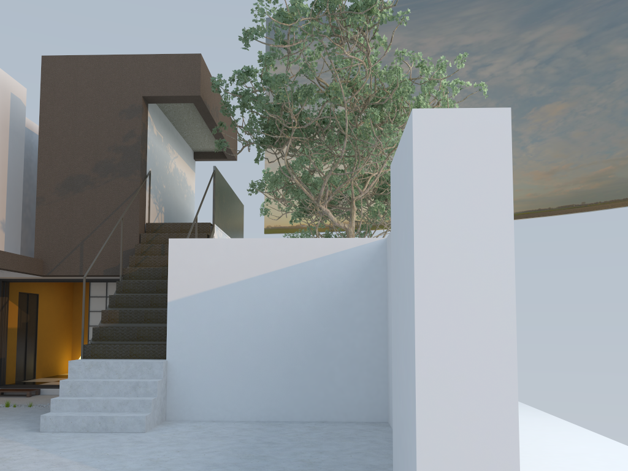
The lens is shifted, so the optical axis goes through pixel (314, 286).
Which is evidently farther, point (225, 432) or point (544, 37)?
point (544, 37)

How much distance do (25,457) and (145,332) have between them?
2.55 metres

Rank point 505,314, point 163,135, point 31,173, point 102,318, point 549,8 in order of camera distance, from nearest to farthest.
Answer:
point 505,314
point 102,318
point 163,135
point 31,173
point 549,8

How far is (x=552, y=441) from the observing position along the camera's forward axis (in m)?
8.98

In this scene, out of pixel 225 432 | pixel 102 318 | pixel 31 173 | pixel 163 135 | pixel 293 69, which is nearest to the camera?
pixel 225 432

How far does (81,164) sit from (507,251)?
827 cm

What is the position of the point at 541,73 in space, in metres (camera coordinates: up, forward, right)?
(7.19, 18.25, 7.66)

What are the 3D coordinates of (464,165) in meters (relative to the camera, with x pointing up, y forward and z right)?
(0.60, 2.66, 0.74)

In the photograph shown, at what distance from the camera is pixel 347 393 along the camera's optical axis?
6580 millimetres

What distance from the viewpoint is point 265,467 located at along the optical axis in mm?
4448

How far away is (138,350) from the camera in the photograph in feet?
22.5

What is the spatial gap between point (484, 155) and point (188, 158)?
34.1 feet

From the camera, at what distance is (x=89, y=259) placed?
8.96 meters

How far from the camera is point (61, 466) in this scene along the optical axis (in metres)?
4.48

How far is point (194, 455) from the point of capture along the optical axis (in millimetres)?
4838

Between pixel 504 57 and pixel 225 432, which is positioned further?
pixel 504 57

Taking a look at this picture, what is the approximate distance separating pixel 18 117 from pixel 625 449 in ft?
39.5

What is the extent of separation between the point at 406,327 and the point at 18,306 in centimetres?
955

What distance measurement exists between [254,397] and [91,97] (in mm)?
6041

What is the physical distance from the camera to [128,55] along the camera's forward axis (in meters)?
9.18

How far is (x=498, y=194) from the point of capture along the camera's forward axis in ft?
8.69

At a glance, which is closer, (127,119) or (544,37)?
(127,119)

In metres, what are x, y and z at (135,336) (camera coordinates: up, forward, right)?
(-0.66, 7.12, -2.35)
